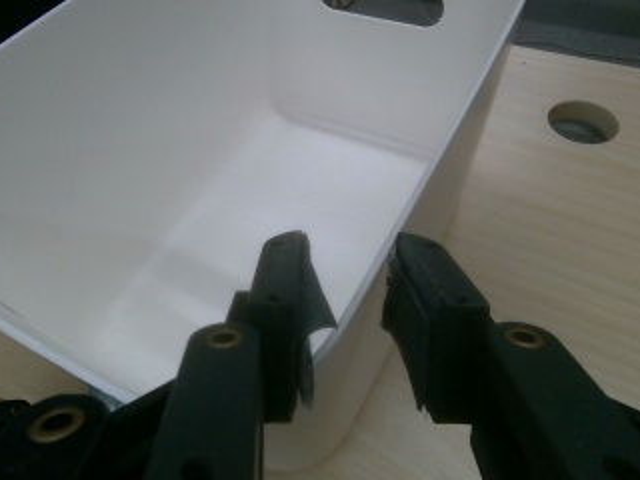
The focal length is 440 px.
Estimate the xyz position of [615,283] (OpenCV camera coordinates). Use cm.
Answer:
(17.2, 2.5, 25.6)

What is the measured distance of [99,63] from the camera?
231 millimetres

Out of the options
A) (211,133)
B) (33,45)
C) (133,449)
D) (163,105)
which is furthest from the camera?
(211,133)

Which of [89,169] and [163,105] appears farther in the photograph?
[163,105]

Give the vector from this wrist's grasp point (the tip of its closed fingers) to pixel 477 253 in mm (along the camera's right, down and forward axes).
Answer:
(92, 2, 161)

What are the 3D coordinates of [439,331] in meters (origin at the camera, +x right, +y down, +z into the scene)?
(0.020, 0.016, 0.075)

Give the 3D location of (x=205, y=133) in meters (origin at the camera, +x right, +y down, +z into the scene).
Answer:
(-0.081, -0.075, 0.303)

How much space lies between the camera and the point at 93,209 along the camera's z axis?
9.91 inches

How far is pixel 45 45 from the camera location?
208 millimetres

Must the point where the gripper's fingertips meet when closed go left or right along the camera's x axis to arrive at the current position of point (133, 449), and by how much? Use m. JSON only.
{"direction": "left", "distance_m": 0.033}

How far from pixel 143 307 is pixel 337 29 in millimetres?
218

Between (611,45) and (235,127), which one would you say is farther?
(611,45)

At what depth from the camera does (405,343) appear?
90mm

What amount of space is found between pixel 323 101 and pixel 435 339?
0.279m

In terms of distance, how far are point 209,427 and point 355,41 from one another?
283mm

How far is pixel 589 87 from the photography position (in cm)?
35.1

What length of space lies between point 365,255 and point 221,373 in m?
0.217

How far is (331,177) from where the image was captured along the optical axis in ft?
1.022

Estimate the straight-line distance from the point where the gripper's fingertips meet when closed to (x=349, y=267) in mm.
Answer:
159

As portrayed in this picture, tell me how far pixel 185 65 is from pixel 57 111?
0.086 metres

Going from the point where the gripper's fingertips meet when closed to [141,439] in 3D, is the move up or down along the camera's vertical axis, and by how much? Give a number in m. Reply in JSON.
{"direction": "down", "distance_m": 0.023}

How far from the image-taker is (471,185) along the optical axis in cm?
30.3

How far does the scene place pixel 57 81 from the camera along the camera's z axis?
21.7cm

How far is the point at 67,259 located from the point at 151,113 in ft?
0.330

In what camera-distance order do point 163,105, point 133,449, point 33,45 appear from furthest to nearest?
point 163,105
point 33,45
point 133,449

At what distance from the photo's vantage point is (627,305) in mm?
247

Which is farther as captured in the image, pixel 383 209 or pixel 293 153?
pixel 293 153
